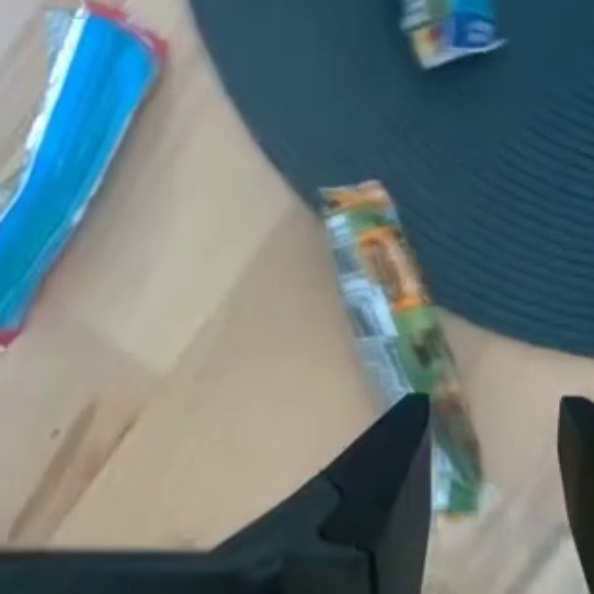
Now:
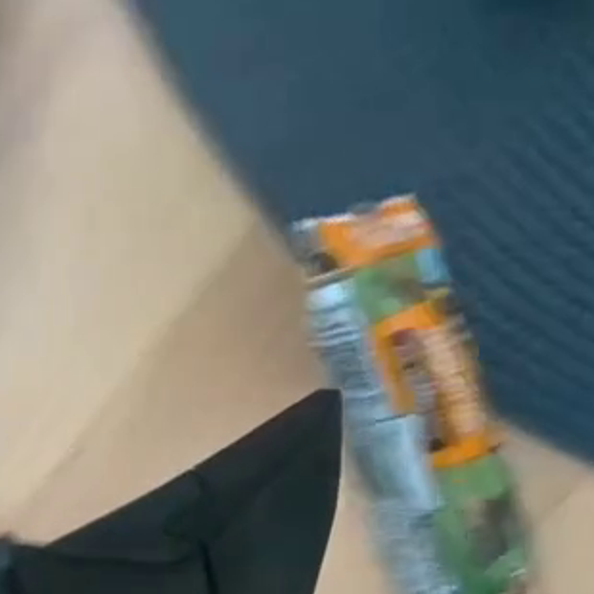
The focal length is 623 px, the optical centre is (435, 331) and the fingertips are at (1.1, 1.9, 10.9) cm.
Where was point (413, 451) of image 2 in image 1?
[382, 305]
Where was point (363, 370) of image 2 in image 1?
[355, 260]
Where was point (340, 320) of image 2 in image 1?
[341, 233]
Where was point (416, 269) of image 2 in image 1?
[380, 213]
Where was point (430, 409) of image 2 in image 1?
[390, 280]
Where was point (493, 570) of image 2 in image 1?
[430, 369]
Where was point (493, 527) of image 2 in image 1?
[428, 345]
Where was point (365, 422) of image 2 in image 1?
[356, 287]
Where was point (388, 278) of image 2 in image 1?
[365, 214]
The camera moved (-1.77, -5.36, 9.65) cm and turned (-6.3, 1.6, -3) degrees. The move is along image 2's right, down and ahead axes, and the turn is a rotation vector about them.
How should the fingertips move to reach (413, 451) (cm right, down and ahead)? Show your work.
Match in image 1: (382, 305)
Lens distortion: small
Corrected for the turn = (382, 305) rotated by (6.3, -1.6, 3) degrees = (367, 232)
Parallax in y = 232 - 451 = -219 px
Pixels from centre = 232 - 331 = -99 px
Depth = (focal length · move down - pixels from centre · move ahead) / parallax = (623 · (-5.36) - (-99) · 9.65) / (-219) = (-3339.28 - (-955.35)) / (-219) = -2383.93 / (-219) = 10.9 cm
Right of the camera = (x - centre x) · depth / focal length = (413 - 435) · 10.9 / 623 = -0.4 cm
Down from the camera = (y - centre y) · depth / focal length = (451 - 331) · 10.9 / 623 = 2.1 cm
From the fingertips = (right, down, depth) - fingertips = (-0.4, 2.1, 10.9) - (1.1, 1.9, 10.9) = (-1.5, 0.2, 0.0) cm
Between the fingers? yes
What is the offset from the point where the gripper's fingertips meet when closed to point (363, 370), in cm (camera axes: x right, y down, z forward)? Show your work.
Match in image 1: (355, 260)
Lens distortion: small
Corrected for the turn = (355, 260) rotated by (6.3, -1.6, 3) degrees = (341, 184)
Parallax in y = 184 - 370 = -186 px
Pixels from centre = 184 - 331 = -147 px
Depth = (focal length · move down - pixels from centre · move ahead) / parallax = (623 · (-5.36) - (-147) · 9.65) / (-186) = (-3339.28 - (-1418.55)) / (-186) = -1920.73 / (-186) = 10.3 cm
Right of the camera = (x - centre x) · depth / focal length = (363 - 435) · 10.3 / 623 = -1.2 cm
Down from the camera = (y - centre y) · depth / focal length = (370 - 331) · 10.3 / 623 = 0.6 cm
From the fingertips = (right, down, depth) - fingertips = (-1.2, 0.6, 10.3) - (1.1, 1.9, 10.9) = (-2.3, -1.3, -0.6) cm
Between the fingers? maybe
